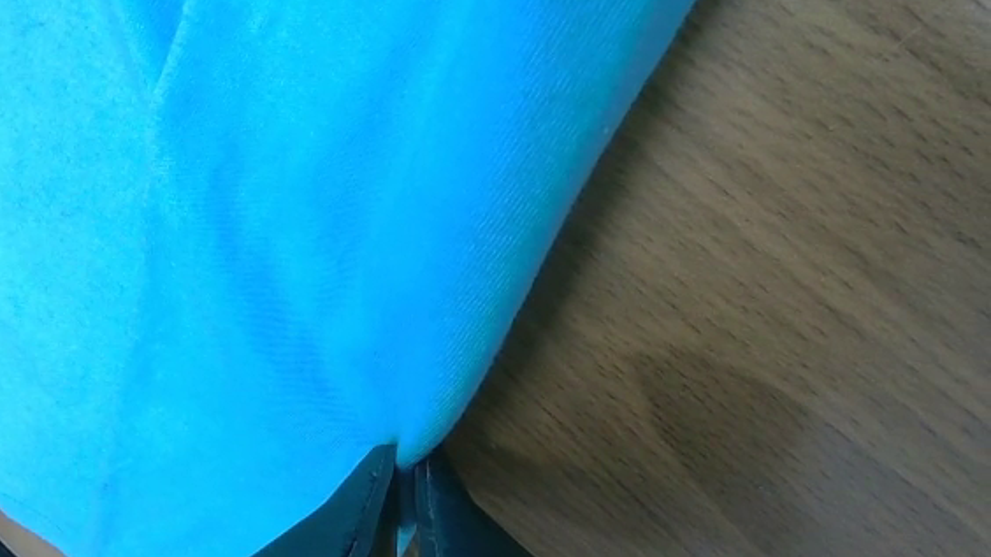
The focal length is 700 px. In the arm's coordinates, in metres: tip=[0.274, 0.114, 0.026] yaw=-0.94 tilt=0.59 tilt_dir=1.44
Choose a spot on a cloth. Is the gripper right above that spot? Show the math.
Cloth: pixel (215, 204)
Spot straight below the gripper: (412, 453)
Gap right in the image ~ -0.041 m
Gap up in the image ~ 0.051 m
Image right, in the arm's axes = (cos(yaw), sin(yaw)) = (cos(-0.94), sin(-0.94)) = (0.590, -0.808)
Image up, in the arm's axes = (-sin(yaw), cos(yaw)) = (0.808, 0.590)
Move = gap right * image right + gap up * image up = -0.041 * (0.590, -0.808) + 0.051 * (0.808, 0.590) = (0.017, 0.063) m
Target = tip + move = (0.274, 0.114) + (0.017, 0.063) = (0.291, 0.177) m
Distance to move = sqrt(0.017**2 + 0.063**2) = 0.065 m
Lined up (within 0.02 m)? 0.065 >= 0.02, so no
